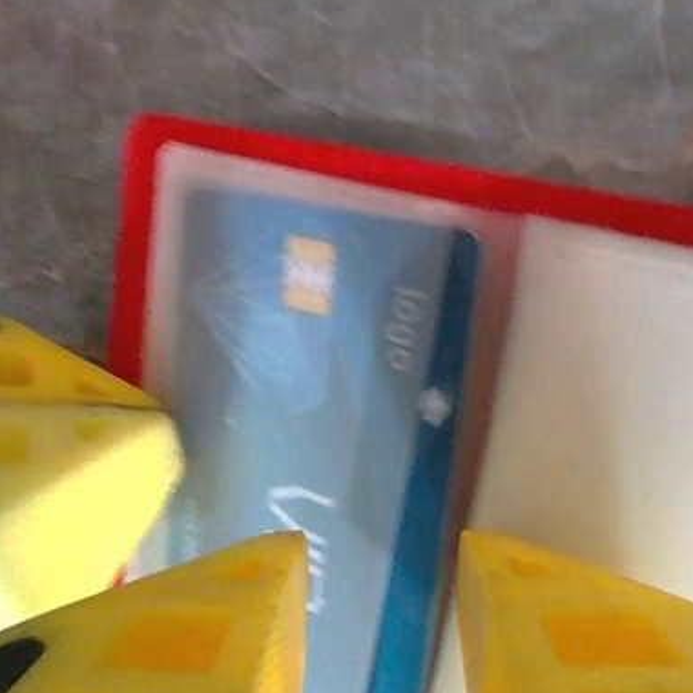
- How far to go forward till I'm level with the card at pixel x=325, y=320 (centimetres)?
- ~2.3 centimetres
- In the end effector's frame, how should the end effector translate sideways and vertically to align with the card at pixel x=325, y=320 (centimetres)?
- 0.9 centimetres to the left, 2.4 centimetres up
